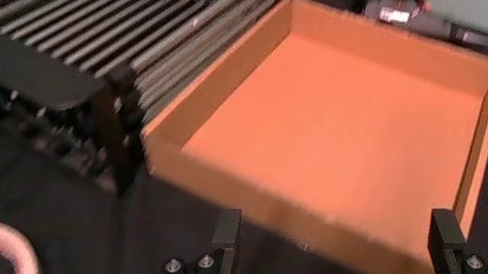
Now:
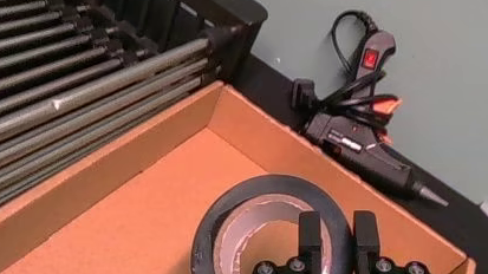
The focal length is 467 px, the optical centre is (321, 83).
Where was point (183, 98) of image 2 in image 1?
[268, 10]
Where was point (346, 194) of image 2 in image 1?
[402, 47]
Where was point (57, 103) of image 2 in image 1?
[194, 21]
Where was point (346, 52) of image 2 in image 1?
out of view
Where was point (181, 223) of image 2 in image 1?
[291, 91]
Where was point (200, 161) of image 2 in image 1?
[292, 54]
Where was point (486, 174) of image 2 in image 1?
out of view
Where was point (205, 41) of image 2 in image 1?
out of view
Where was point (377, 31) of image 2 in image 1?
out of view
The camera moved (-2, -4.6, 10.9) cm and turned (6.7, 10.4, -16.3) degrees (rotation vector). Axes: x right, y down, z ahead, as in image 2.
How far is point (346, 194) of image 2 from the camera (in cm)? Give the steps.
Same point in image 1: (402, 47)
Lens distortion: small
With the camera's turn undone = (402, 47) rotated by (-6.7, -10.4, 16.3) degrees = (316, 113)
Disparity in y = 113 - 194 = -81 px
Pixels from centre = 113 - 83 = 30 px
Depth = (focal length × move down - pixels from centre × move ahead) / disparity = (467 × (-4.6) - 30 × 10.9) / (-81) = (-2148.2 - 327) / (-81) = -2475.2 / (-81) = 30.6 cm
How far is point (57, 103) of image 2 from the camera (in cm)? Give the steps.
Same point in image 1: (194, 21)
Lens distortion: small
With the camera's turn undone = (194, 21) rotated by (-6.7, -10.4, 16.3) degrees = (117, 26)
Disparity in y = 26 - 103 = -77 px
Pixels from centre = 26 - 83 = -57 px
Depth = (focal length × move down - pixels from centre × move ahead) / disparity = (467 × (-4.6) - (-57) × 10.9) / (-77) = (-2148.2 - (-621.3)) / (-77) = -1526.9 / (-77) = 19.8 cm
